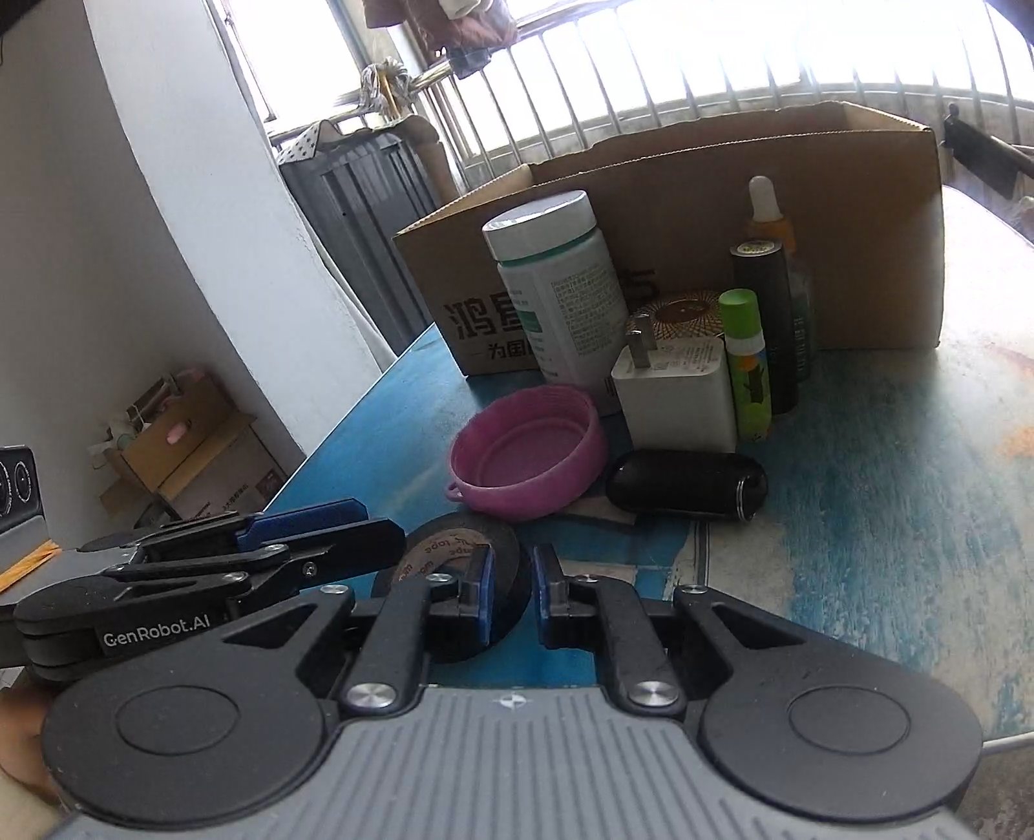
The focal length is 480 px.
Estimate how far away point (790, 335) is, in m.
0.16
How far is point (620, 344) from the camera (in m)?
0.21
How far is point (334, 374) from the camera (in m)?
0.99
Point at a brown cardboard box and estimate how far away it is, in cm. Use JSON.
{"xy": [148, 459], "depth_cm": 80.9}
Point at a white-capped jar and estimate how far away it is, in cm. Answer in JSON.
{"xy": [558, 273], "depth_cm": 19.5}
